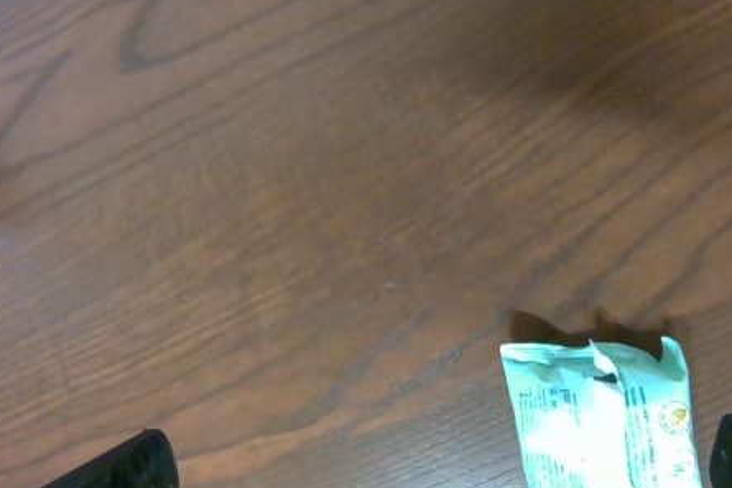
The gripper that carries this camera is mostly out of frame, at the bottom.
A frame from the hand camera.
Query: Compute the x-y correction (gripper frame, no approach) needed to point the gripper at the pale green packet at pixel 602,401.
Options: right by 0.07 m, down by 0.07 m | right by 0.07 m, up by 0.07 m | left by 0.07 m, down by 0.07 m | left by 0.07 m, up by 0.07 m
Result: right by 0.07 m, down by 0.07 m
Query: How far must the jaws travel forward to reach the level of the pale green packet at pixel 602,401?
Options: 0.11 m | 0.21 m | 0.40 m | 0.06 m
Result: 0.11 m
